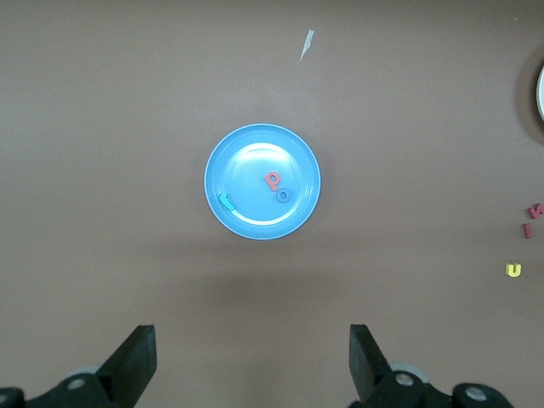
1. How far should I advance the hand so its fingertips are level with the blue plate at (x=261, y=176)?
423 mm in the pointing direction.
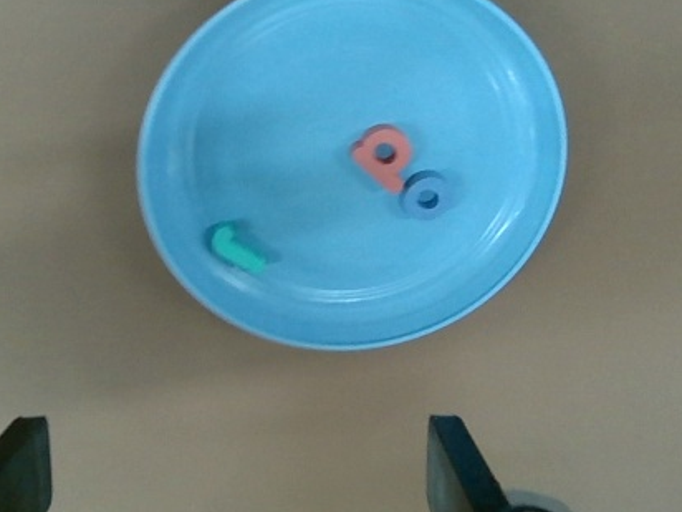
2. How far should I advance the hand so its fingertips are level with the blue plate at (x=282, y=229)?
172 mm in the pointing direction.
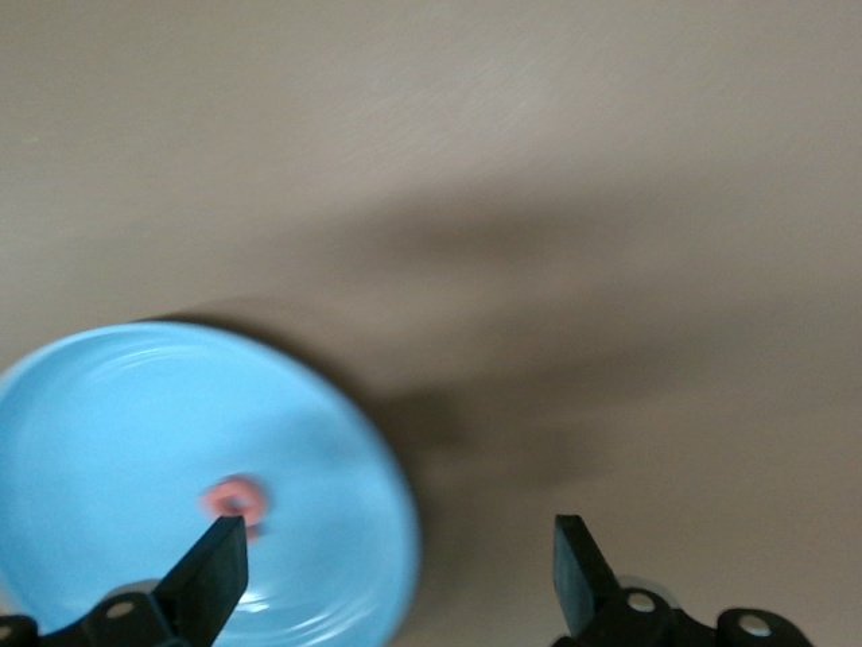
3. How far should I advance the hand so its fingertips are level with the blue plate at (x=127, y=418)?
76 mm in the pointing direction.
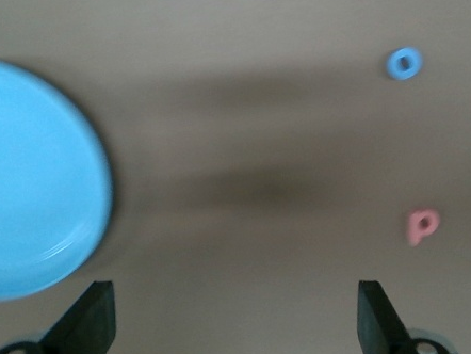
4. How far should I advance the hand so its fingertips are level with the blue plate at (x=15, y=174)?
173 mm in the pointing direction.
